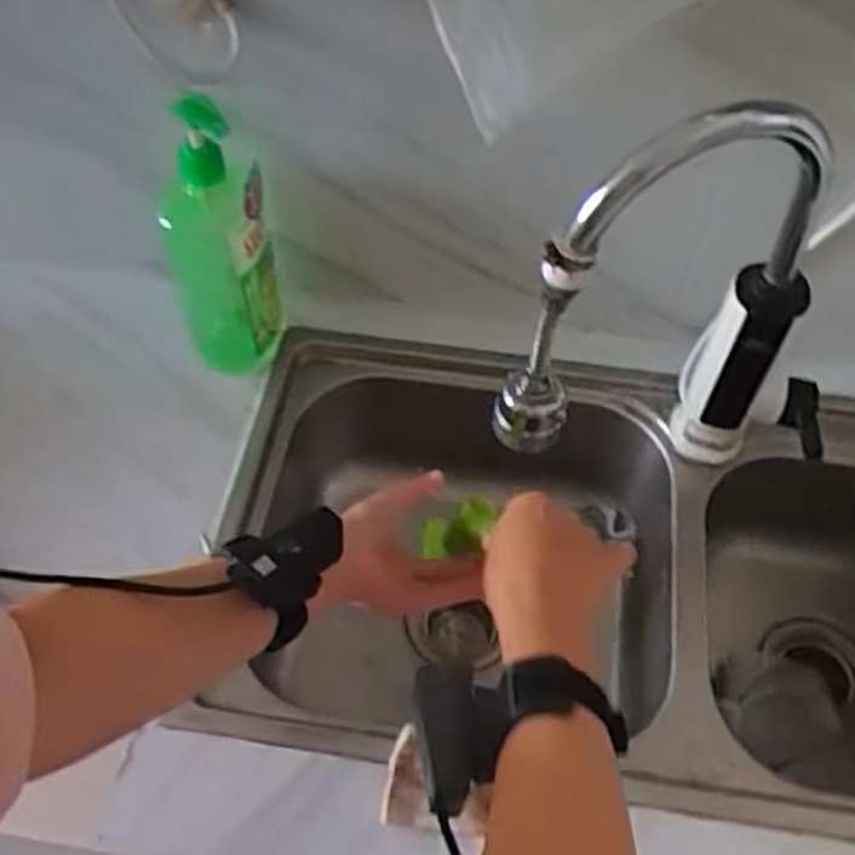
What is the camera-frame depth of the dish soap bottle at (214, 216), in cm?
76.6
